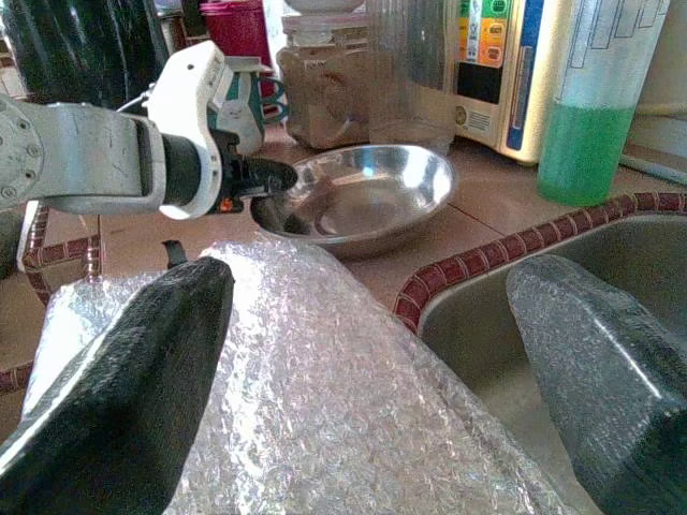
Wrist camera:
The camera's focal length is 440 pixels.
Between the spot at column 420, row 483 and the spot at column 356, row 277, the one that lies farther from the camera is the spot at column 356, row 277.
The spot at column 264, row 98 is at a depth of fifty centimetres.
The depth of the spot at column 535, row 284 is nine centimetres.
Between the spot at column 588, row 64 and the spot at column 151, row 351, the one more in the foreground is the spot at column 151, row 351.
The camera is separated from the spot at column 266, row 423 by eighteen centimetres.
